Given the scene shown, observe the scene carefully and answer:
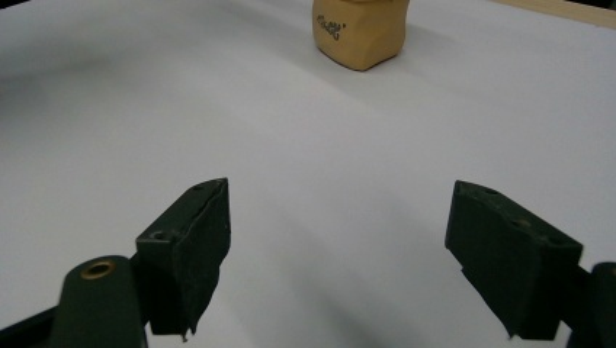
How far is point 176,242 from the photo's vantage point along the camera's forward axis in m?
0.066

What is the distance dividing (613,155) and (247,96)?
0.253 metres

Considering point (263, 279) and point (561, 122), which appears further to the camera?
point (561, 122)

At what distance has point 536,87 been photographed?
9.35 inches

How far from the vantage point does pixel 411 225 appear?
173mm

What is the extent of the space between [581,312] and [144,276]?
89 millimetres

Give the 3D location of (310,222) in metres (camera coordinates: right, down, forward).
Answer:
(0.001, 0.028, 0.181)

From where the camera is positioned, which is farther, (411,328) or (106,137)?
(106,137)

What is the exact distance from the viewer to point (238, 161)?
21.7cm

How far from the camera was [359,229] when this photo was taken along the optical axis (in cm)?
17.5

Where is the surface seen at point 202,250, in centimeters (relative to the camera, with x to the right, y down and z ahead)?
(-2.6, 1.9, 7.8)

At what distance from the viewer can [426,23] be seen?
0.316m

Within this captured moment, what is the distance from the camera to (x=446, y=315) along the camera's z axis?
0.142 metres

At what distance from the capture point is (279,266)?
16.6cm

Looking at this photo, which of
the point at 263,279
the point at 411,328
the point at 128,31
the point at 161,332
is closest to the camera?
the point at 161,332

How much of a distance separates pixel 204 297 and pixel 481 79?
0.855ft

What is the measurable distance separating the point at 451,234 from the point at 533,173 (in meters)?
0.129

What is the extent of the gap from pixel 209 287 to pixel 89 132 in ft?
0.781

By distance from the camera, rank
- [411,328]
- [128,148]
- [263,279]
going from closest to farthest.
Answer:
1. [411,328]
2. [263,279]
3. [128,148]

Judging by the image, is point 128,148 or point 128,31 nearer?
point 128,148

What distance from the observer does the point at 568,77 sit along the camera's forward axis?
0.242m

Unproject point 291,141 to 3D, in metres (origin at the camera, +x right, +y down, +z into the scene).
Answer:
(-0.012, -0.023, 0.225)

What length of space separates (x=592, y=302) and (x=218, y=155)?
0.669 feet
